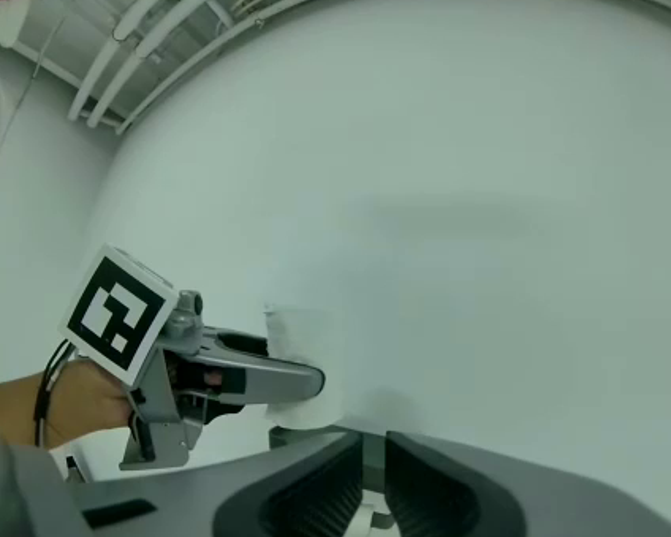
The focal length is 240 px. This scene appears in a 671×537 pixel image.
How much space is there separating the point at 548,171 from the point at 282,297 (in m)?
0.459

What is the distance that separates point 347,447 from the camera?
0.269 feet

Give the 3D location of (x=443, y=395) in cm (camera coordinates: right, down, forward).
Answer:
(13.2, 15.4, 24.6)

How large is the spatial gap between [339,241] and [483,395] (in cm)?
29.5

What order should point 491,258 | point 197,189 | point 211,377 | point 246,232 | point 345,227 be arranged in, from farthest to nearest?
point 197,189 → point 246,232 → point 345,227 → point 491,258 → point 211,377

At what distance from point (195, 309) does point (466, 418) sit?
0.318 m

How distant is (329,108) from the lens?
0.487 m

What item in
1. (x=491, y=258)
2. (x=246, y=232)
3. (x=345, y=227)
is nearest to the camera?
(x=491, y=258)

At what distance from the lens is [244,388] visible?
0.483 ft

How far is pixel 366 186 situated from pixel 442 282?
0.650 ft

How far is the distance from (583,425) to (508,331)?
0.165 m

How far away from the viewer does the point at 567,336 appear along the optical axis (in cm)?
20.3

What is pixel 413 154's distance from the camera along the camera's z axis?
1.206 ft

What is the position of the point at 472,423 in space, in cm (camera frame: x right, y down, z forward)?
(16.5, 18.6, 22.0)

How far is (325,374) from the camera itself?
0.582ft

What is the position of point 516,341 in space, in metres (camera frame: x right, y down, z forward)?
(0.219, 0.082, 0.230)

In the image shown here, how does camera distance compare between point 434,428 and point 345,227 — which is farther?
point 345,227

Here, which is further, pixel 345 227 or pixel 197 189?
pixel 197 189

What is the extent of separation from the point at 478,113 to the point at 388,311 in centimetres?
37.8

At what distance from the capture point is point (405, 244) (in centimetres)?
32.6

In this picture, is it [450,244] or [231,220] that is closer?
[450,244]

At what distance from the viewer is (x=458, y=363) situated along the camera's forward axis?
251 millimetres

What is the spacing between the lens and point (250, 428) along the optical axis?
347mm
